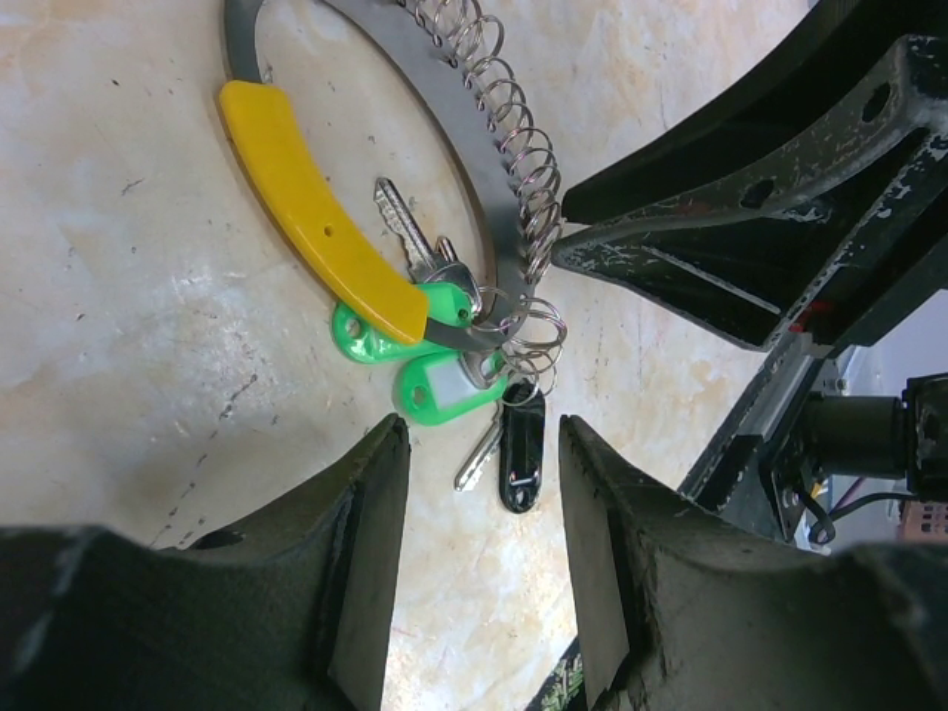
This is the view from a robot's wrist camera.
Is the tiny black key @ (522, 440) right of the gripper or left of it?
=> right
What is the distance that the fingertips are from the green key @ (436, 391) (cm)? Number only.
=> 3.9
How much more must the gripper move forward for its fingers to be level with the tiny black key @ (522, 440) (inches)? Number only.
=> 1.3
